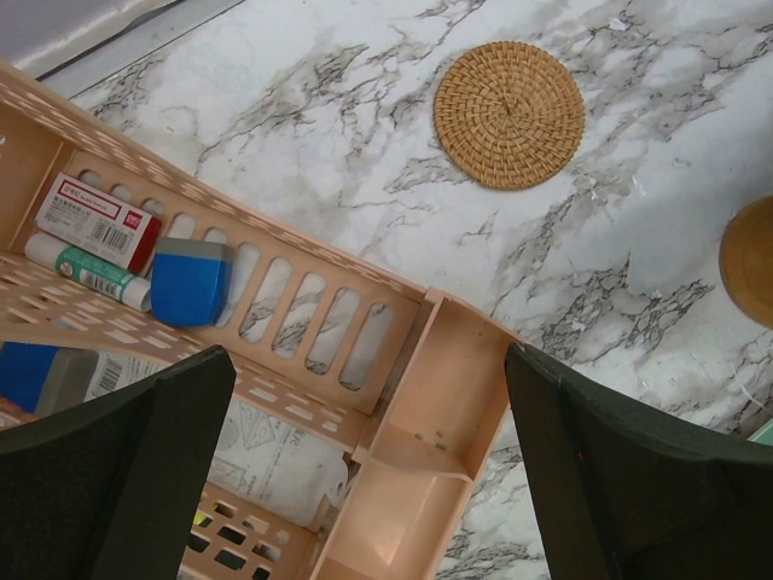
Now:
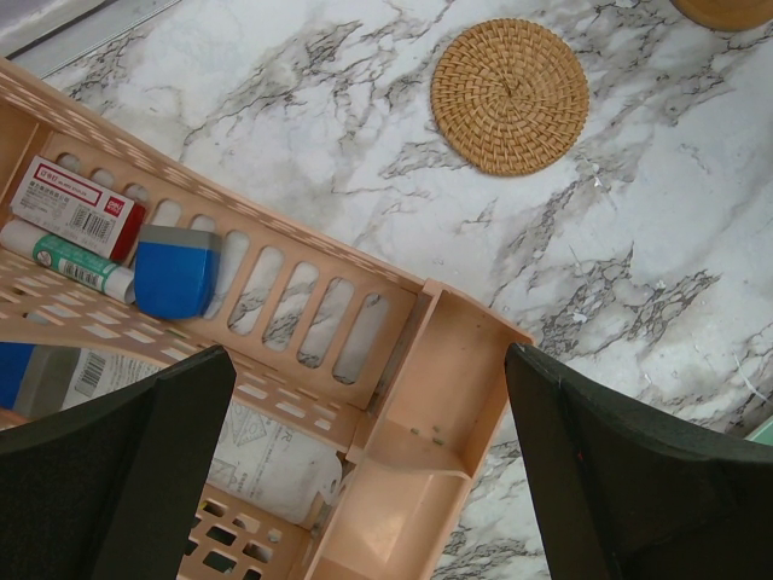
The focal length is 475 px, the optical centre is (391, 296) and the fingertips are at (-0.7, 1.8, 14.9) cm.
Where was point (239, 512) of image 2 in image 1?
[248, 514]
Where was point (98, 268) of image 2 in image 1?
[116, 278]
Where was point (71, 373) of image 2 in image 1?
[90, 379]
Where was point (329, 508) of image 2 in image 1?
[335, 510]
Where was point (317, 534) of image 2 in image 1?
[323, 536]
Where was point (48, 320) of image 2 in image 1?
[73, 326]
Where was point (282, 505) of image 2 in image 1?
[289, 508]
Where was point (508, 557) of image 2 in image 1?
[510, 561]
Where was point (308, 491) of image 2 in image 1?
[315, 494]
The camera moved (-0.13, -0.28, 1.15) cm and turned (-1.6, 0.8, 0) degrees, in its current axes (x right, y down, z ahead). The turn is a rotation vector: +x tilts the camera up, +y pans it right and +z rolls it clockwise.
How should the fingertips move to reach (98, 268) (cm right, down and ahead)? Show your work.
Match in image 1: (116, 278)
Lens distortion: small
With the camera's turn undone = (116, 278) rotated by (1.6, -0.8, 0) degrees = (107, 264)
Disparity in x = 107 - 98 = 9 px, too small to triangulate
Depth ≈ 27.2 cm
Right of the camera ≈ -17.0 cm
Down from the camera ≈ -1.6 cm
Offset = (right, down, depth) - fingertips = (-17.0, -1.6, 27.2) - (-0.7, 1.8, 14.9) = (-16.3, -3.4, 12.3) cm
Would the fingertips close on that exact spot? no
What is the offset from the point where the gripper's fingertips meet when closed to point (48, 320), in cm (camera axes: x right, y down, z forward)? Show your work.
Match in image 1: (73, 326)
Lens distortion: small
With the camera's turn undone = (73, 326) rotated by (1.6, -0.8, 0) degrees = (64, 313)
Disparity in x = 64 - 48 = 16 px
Pixels from centre = 64 - 391 = -327 px
Depth = (focal length * move right - pixels from centre * move ahead) / disparity = (475 * (-0.13) - (-327) * 1.15) / 16 = (-61.75 - (-376.05)) / 16 = 314.3 / 16 = 19.6 cm
Right of the camera = (x - centre x) * depth / focal length = (48 - 391) * 19.6 / 475 = -14.2 cm
Down from the camera = (y - centre y) * depth / focal length = (320 - 296) * 19.6 / 475 = 1.0 cm
Offset = (right, down, depth) - fingertips = (-14.2, 1.0, 19.6) - (-0.7, 1.8, 14.9) = (-13.5, -0.8, 4.7) cm
Would the fingertips close on that exact spot? no
